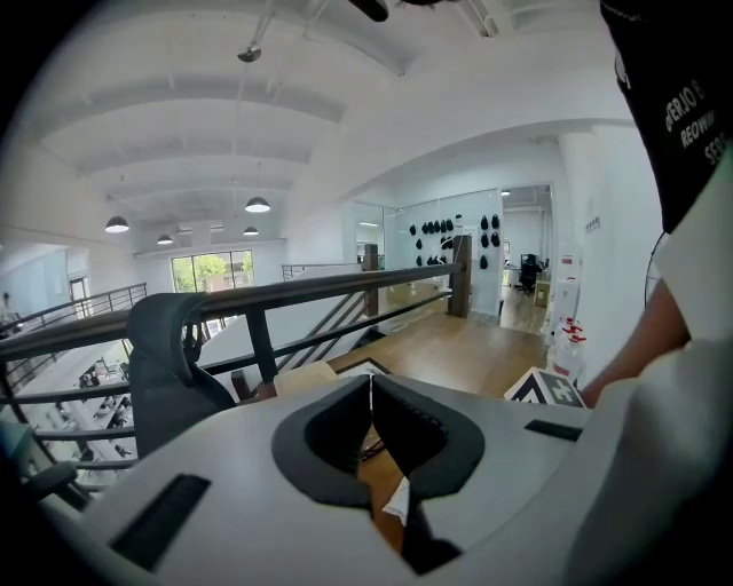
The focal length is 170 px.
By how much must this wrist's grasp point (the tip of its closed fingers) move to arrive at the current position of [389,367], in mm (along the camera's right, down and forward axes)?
(64, 189, 407)

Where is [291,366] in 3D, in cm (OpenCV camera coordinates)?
(-94.3, 94.1, 195.3)

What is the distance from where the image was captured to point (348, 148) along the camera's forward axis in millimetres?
2374

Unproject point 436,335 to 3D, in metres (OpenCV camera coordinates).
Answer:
(0.308, 0.196, 0.719)

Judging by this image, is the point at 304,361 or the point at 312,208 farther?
the point at 312,208

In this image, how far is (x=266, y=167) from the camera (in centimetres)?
339.4

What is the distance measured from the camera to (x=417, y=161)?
1656mm

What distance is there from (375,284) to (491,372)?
570 millimetres

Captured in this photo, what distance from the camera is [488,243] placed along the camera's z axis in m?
2.767

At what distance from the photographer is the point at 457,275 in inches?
58.95

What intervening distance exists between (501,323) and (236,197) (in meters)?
7.393

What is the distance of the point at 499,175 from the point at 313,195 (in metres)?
3.719

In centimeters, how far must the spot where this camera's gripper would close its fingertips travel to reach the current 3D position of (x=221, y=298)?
52.4

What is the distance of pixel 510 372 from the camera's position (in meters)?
0.428

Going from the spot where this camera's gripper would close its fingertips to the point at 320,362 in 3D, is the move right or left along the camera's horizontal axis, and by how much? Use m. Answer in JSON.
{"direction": "left", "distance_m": 0.152}

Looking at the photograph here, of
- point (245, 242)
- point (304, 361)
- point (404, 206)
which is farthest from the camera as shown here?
point (245, 242)

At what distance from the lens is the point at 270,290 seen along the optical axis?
505 millimetres

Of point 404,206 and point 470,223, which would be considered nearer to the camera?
point 470,223

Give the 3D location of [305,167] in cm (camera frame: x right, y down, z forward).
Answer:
(-157.3, -315.9, 369.7)

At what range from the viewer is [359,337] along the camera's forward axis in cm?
258.8

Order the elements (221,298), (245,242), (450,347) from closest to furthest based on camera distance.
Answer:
(221,298) < (450,347) < (245,242)

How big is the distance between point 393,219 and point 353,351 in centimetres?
431.0

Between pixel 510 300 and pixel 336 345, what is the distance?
4.553 metres

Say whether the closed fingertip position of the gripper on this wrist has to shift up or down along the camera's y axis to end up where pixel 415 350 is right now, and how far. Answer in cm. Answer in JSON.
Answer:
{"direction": "down", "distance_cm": 16.9}

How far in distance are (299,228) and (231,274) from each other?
2994 millimetres

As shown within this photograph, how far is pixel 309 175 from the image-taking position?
3572mm

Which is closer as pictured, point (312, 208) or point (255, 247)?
point (312, 208)
